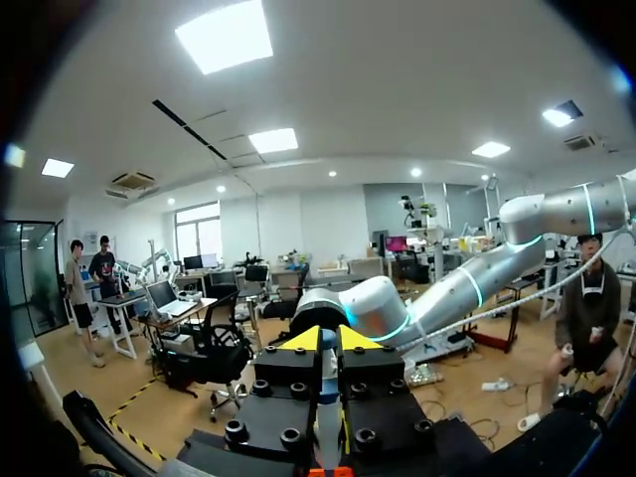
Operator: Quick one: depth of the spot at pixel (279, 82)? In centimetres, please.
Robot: Approximately 142.3 cm.
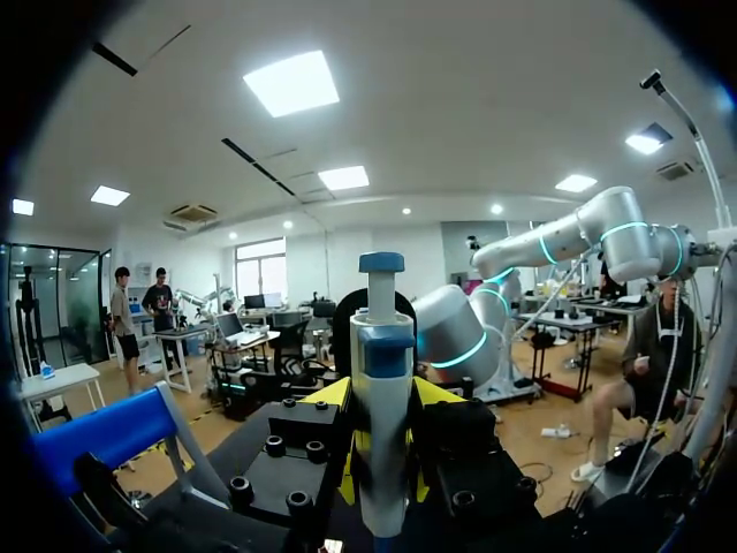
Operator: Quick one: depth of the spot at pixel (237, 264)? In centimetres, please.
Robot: Approximately 552.5 cm.
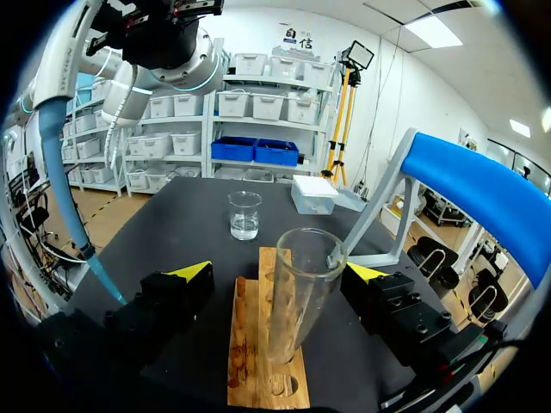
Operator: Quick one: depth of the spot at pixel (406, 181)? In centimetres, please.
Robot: Approximately 25.4 cm.
